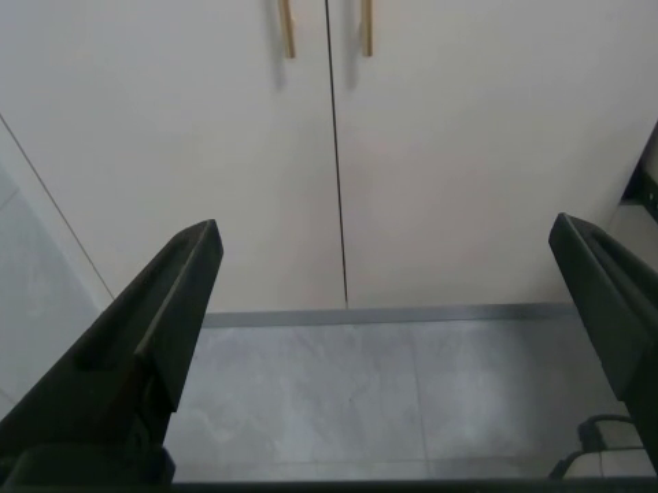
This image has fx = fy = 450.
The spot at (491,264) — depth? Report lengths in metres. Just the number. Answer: 0.702
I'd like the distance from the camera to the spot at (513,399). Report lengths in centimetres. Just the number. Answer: 74.7
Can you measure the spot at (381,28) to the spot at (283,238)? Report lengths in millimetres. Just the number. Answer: 327
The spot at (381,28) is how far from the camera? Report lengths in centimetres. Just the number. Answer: 46.5
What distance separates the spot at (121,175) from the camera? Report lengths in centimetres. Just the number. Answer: 60.1
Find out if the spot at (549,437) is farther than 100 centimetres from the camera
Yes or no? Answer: No.
